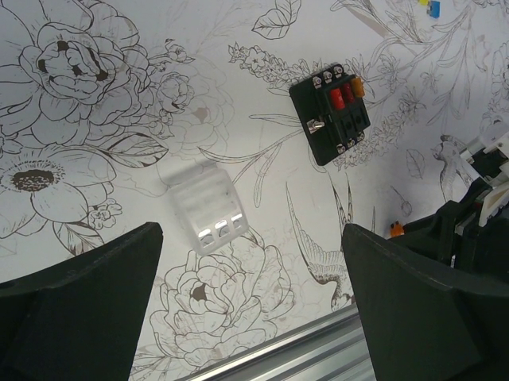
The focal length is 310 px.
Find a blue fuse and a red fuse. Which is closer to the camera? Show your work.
Blue fuse: at (432, 13), depth: about 38.5 cm
Red fuse: at (336, 98), depth: about 29.0 cm
Comparison: 29.0 < 38.5
Answer: red fuse
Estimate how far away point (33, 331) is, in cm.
6.4
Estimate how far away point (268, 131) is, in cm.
29.0
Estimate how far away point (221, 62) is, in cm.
26.2
